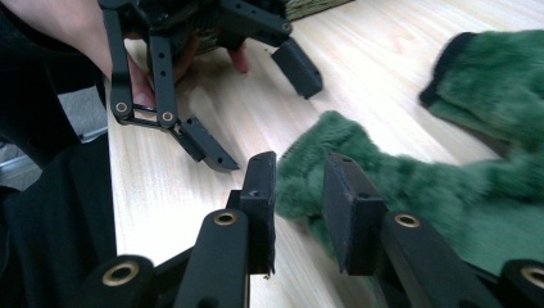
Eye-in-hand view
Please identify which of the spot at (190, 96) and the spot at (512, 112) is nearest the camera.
spot at (512, 112)
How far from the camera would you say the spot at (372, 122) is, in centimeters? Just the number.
18.6
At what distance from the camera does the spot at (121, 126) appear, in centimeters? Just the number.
22.3
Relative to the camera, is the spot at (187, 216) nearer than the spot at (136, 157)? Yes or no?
Yes.
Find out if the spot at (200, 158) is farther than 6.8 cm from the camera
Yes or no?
Yes.
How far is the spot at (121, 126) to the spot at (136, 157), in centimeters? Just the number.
4.1
